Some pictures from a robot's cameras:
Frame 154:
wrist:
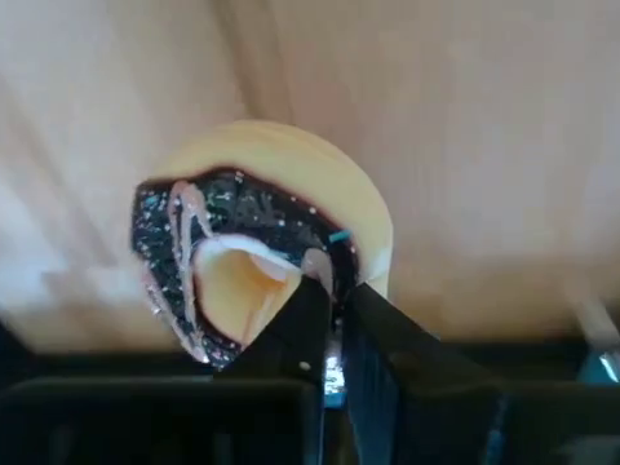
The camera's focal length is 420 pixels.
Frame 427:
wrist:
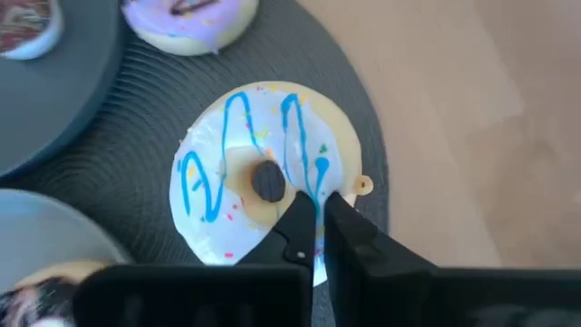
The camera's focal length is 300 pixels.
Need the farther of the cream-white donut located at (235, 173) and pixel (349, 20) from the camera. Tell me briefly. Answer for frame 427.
It would be pixel (349, 20).
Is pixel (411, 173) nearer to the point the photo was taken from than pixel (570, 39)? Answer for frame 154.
No.
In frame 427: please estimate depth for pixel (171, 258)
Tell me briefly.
Maybe 0.163m.
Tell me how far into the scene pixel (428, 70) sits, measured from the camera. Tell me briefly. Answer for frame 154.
Around 0.128m.
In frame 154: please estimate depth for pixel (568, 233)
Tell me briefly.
About 0.165m.
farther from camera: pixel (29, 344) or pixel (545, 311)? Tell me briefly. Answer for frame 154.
The more distant is pixel (29, 344).
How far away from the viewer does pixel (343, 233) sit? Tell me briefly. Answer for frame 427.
Roughly 0.075m.
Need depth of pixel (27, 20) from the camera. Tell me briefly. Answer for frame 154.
Roughly 0.125m.
